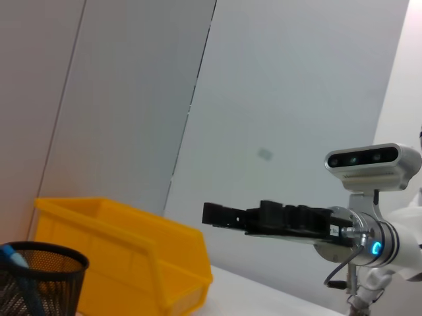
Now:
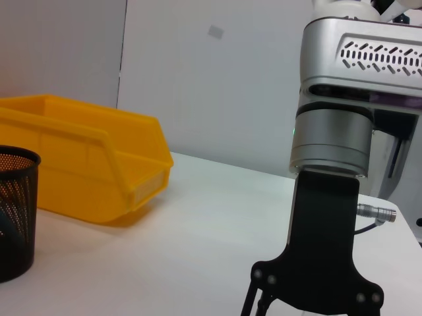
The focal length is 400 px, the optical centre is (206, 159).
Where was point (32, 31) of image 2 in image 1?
[101, 142]
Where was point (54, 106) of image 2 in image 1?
[107, 210]
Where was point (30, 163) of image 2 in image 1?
[79, 266]
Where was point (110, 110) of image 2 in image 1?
[158, 218]
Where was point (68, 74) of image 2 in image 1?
[125, 180]
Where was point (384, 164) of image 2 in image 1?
out of view
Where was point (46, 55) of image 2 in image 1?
[109, 163]
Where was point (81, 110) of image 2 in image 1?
[131, 216]
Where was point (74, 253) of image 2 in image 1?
out of view
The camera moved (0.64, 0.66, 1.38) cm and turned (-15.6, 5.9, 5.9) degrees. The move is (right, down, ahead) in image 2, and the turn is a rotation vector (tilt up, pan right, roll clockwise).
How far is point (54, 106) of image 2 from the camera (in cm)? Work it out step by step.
In image 1: (107, 210)
Lens distortion: small
Corrected for the turn = (107, 210) rotated by (15.6, -5.9, -5.9) degrees = (62, 113)
Disparity in x = 62 - 54 = 8 px, too small to triangulate
Depth by eye: about 60.0 cm
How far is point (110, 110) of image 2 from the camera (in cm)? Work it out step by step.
In image 1: (158, 218)
Lens distortion: small
Corrected for the turn = (158, 218) rotated by (15.6, -5.9, -5.9) degrees = (116, 115)
Disparity in x = 116 - 110 = 6 px, too small to triangulate
Depth by eye: about 57.9 cm
